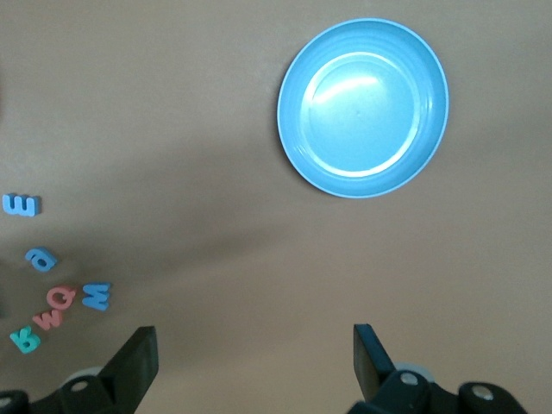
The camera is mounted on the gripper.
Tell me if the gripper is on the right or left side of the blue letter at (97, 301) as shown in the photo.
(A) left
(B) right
B

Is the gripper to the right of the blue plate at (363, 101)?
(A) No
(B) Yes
A

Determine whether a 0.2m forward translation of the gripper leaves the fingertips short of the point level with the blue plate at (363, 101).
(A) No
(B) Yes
B

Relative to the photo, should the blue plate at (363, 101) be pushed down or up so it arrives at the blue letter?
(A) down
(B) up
A

